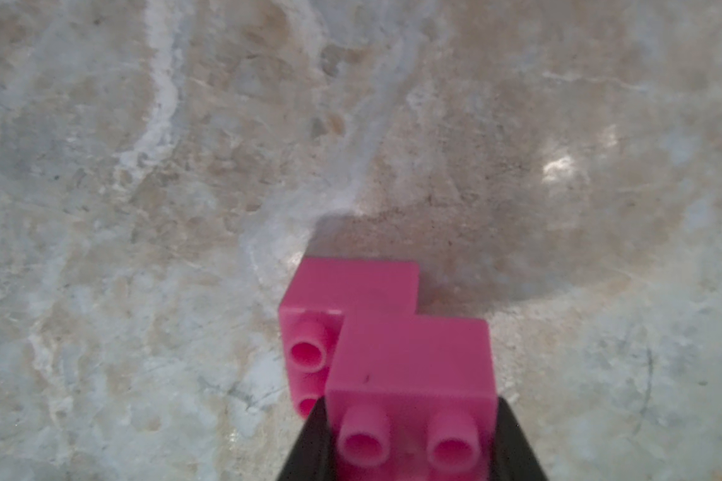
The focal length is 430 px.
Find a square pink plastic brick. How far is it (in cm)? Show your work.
Pixel: (413, 378)
Endpoints: (329, 414), (494, 425)
Apparent span = √((494 − 329)² + (425 − 414)²) = 165 px
Physical span ≈ 3.0 cm
Distance = focal length × physical span ÷ apparent span = 430 × 3.0 ÷ 165 = 7.8 cm
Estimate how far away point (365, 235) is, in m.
0.110
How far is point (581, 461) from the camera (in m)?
0.136
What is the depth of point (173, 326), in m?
0.126
